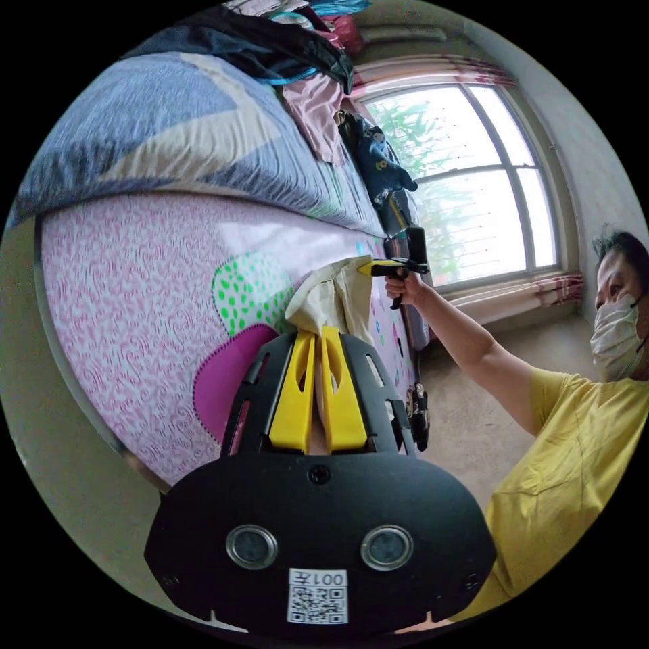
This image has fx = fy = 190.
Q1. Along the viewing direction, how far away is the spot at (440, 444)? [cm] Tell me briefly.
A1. Seen from the camera, the spot at (440, 444) lies at a depth of 118.1 cm.

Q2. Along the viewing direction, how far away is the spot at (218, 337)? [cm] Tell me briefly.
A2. Seen from the camera, the spot at (218, 337) lies at a depth of 15.7 cm.

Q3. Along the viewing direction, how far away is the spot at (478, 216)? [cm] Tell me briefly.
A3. Seen from the camera, the spot at (478, 216) lies at a depth of 174.7 cm.

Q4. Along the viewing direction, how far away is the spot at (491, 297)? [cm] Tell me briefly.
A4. Seen from the camera, the spot at (491, 297) lies at a depth of 155.5 cm.

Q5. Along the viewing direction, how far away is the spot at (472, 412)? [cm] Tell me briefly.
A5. Seen from the camera, the spot at (472, 412) lies at a depth of 124.8 cm.

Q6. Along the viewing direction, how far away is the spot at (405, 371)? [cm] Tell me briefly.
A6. Seen from the camera, the spot at (405, 371) lies at a depth of 125.7 cm.

